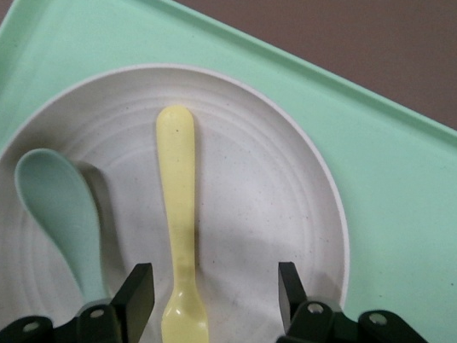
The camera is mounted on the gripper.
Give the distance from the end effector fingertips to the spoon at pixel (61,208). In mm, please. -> about 93 mm
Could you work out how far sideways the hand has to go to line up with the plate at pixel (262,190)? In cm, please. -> right by 2.5 cm
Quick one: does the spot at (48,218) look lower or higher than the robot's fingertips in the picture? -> higher
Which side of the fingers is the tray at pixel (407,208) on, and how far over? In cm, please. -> right by 11.0 cm
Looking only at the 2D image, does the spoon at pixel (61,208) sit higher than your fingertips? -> yes
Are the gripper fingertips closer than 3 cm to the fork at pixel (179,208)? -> no
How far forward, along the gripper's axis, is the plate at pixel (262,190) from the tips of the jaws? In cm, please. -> about 3.2 cm
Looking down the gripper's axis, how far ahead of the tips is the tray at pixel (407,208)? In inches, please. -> about 1.2 in
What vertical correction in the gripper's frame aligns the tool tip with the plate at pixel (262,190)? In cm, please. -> up by 3.8 cm
